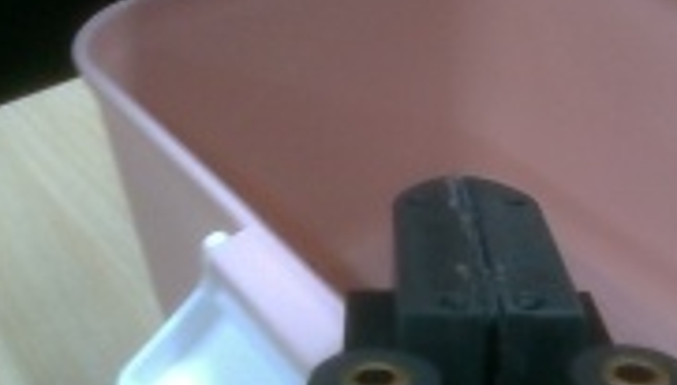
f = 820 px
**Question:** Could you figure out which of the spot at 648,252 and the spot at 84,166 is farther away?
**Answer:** spot at 84,166

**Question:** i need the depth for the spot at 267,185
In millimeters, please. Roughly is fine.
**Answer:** 263

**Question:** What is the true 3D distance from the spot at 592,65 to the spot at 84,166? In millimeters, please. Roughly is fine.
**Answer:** 220

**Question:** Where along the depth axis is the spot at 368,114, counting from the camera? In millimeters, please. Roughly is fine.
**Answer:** 273

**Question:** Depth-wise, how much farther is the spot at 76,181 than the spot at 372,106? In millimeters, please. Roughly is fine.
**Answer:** 83

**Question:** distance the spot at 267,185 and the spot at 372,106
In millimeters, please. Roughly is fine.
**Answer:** 44

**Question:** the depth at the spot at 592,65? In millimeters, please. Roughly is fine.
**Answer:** 270

